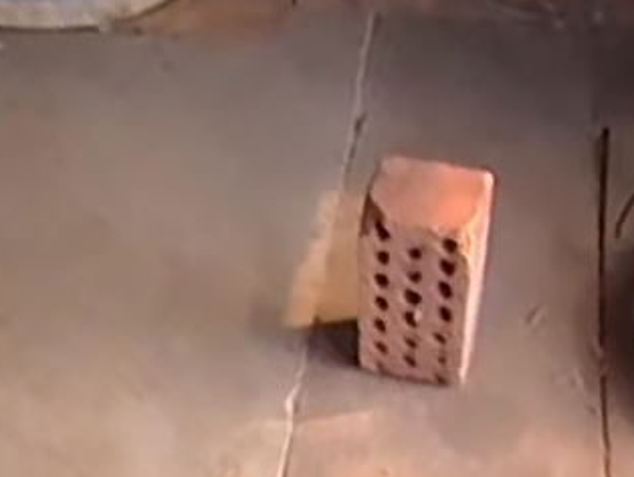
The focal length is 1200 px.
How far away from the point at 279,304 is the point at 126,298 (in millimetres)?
161

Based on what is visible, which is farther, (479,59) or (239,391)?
(479,59)

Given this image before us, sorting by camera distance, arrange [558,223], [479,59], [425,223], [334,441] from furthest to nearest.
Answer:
1. [479,59]
2. [558,223]
3. [334,441]
4. [425,223]

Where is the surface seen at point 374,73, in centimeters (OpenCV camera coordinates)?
(7.0, -19.8, 144.5)

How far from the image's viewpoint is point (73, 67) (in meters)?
1.466

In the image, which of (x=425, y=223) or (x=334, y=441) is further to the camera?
(x=334, y=441)

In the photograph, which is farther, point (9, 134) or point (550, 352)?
point (9, 134)

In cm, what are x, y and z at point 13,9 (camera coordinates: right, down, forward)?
(-33.8, -25.6, 138.1)

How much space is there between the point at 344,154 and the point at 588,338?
14.33 inches

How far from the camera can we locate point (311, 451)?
3.606 ft

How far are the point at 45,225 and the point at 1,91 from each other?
25.2cm

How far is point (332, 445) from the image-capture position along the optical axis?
110.5cm

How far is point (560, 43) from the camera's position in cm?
135.1

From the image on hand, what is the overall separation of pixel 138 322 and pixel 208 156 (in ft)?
0.897

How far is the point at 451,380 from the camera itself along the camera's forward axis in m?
1.123

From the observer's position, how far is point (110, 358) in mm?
1179

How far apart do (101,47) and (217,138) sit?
18.8 centimetres

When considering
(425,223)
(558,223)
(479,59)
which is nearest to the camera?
(425,223)

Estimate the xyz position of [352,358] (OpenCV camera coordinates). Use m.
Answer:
(0.035, 0.119, 1.185)

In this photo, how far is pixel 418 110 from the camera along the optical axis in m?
1.461

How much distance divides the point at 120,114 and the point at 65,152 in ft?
0.257

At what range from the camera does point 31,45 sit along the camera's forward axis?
1.488 metres

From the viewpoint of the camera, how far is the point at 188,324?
121.3 cm
